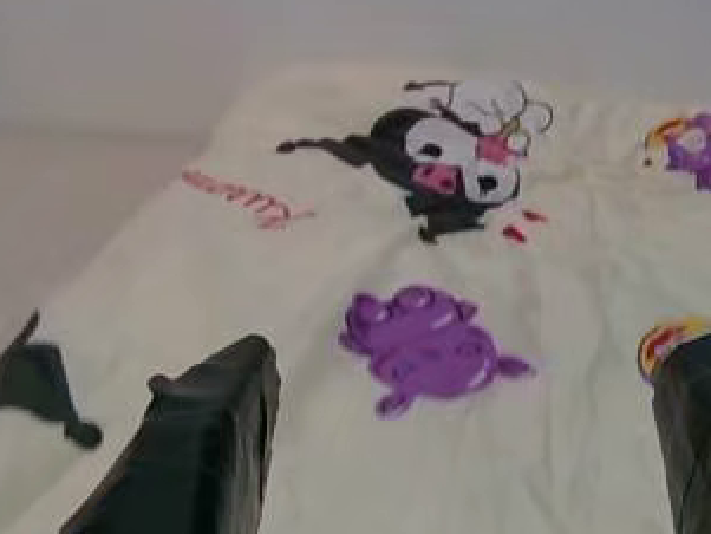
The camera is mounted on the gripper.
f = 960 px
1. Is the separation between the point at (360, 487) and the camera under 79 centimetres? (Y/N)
Y
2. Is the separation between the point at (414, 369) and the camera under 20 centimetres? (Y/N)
N
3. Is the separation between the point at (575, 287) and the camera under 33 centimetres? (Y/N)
N
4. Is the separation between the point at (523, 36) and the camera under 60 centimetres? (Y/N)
N
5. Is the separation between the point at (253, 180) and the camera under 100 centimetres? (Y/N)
Y
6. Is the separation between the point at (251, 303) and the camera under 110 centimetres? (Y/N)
Y
